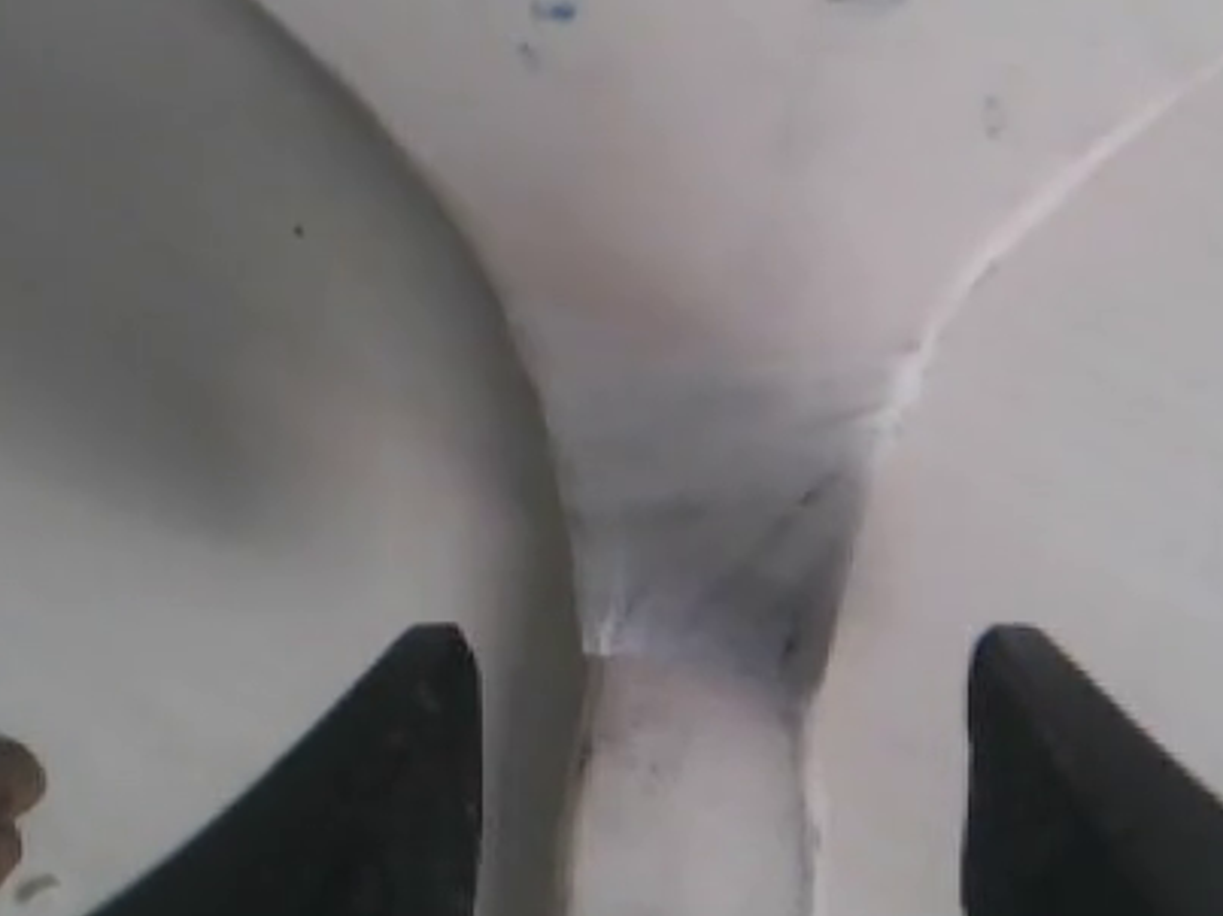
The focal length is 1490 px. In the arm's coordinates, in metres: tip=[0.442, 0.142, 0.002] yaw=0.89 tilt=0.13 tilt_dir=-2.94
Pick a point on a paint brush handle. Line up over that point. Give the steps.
Paint brush handle: pixel (693, 872)
Spot straight below the gripper: (729, 614)
Offset right in the picture ≈ -0.003 m
Offset up in the picture ≈ -0.024 m
Picture right, in the arm's axes = (cos(yaw), sin(yaw)) = (cos(0.89), sin(0.89)) = (0.629, 0.777)
Picture up, in the arm's axes = (-sin(yaw), cos(yaw)) = (-0.777, 0.629)
Move = offset right × picture right + offset up × picture up = -0.003 × (0.629, 0.777) + (-0.024) × (-0.777, 0.629) = (0.017, -0.017) m
Goal = tip + move = (0.442, 0.142) + (0.017, -0.017) = (0.459, 0.125) m
Length of the move = √(0.017² + (-0.017)²) = 0.024 m
Lined up to begin with (within 0.02 m)? 0.024 ≥ 0.02, so no
